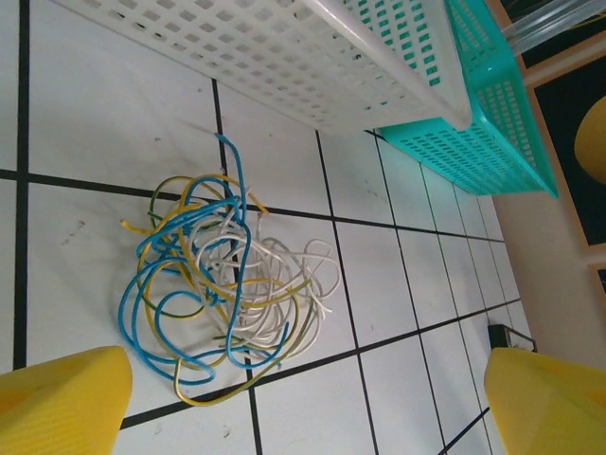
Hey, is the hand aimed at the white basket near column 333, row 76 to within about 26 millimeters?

nope

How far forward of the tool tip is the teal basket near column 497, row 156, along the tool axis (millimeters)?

333

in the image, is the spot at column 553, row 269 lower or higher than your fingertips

higher

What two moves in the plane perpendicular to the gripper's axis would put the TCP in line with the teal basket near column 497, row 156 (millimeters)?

212 right, then 38 down

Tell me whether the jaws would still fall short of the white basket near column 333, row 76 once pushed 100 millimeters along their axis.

yep

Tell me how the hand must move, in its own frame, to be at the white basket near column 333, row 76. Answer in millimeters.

16 right, then 56 up, then 159 forward

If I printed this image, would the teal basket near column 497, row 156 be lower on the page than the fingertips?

nope

